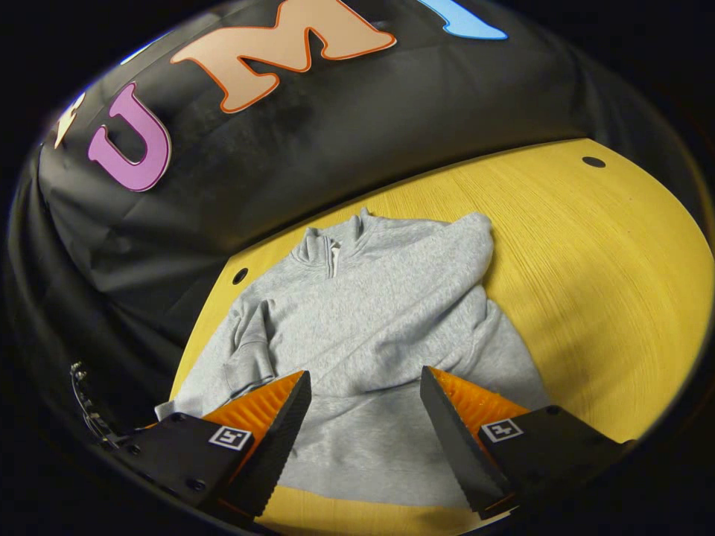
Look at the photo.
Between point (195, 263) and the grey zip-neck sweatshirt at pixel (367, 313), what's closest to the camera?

Looks like the grey zip-neck sweatshirt at pixel (367, 313).

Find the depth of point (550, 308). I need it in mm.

The camera is 182 mm from point (550, 308).

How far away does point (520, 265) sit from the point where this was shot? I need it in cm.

The camera is 23.6 cm from point (520, 265).

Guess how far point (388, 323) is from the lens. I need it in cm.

20.5 cm from the camera.

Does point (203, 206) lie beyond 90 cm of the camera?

No.

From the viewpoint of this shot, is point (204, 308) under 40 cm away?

No.

